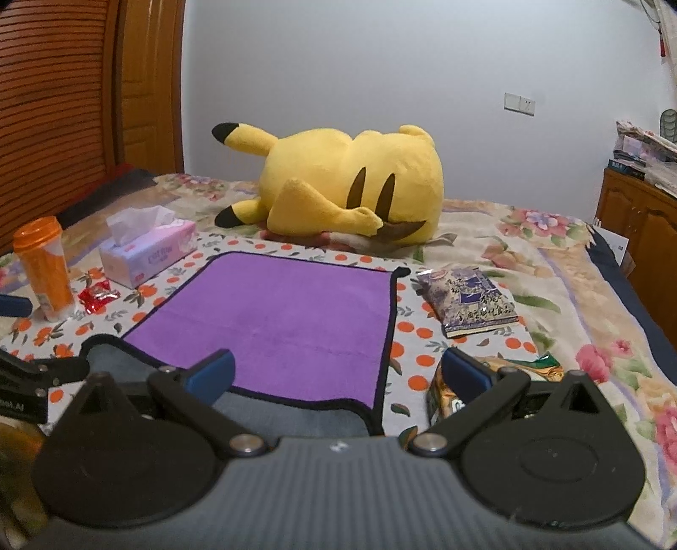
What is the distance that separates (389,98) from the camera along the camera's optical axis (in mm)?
1395

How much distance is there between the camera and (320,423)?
0.23m

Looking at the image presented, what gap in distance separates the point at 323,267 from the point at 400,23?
1.48 m

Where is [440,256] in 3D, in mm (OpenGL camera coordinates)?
(197, 40, -588)

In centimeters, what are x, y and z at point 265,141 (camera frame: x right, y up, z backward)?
(-15.7, 28.9, -61.5)

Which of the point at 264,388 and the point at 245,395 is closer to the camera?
the point at 245,395

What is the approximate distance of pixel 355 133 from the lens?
152.3 cm

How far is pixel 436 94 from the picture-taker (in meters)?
1.32

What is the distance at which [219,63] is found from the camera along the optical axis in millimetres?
1461

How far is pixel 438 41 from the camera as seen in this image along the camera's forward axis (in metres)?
1.18

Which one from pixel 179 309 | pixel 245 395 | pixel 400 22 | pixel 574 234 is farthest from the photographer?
pixel 400 22

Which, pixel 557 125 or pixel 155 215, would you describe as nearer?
pixel 155 215

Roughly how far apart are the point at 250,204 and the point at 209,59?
150.8cm

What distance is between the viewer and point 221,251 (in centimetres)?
52.8

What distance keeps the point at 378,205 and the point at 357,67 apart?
122.5cm

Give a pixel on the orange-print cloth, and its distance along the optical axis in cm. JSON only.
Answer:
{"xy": [405, 339], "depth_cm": 34.9}

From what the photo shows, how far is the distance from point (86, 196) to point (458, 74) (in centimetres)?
164.2

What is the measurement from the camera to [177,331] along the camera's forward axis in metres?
0.33
